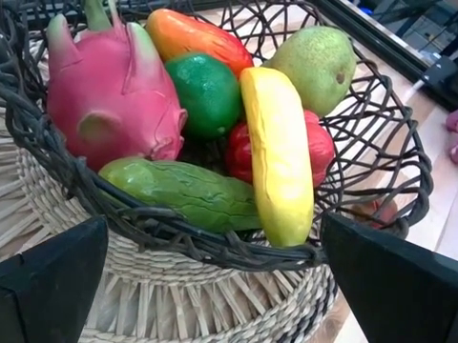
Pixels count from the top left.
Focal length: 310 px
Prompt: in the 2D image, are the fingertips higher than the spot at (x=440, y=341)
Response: Yes.

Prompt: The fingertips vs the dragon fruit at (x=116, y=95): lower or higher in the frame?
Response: The fingertips are lower in the frame.

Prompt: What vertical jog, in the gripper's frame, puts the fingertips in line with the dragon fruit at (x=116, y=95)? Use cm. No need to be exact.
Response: It's 4 centimeters up in the gripper's frame.

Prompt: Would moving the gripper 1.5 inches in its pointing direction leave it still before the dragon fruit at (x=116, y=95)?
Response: Yes.

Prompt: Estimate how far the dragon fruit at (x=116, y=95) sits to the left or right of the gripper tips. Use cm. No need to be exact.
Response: Roughly 5 centimeters to the left.

